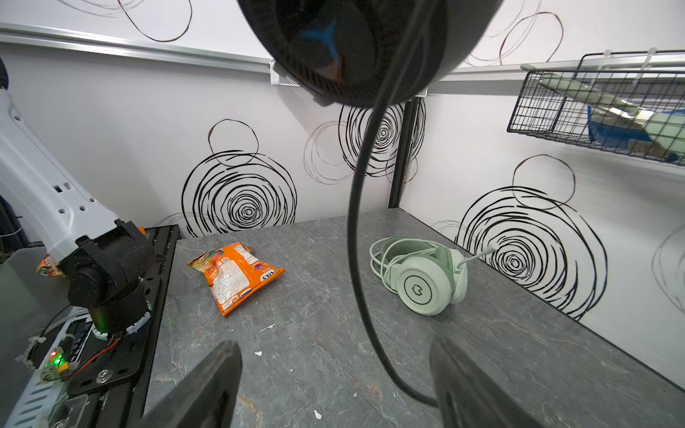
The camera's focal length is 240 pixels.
> How far the fingers are from the mint-green headphones?
14.1 inches
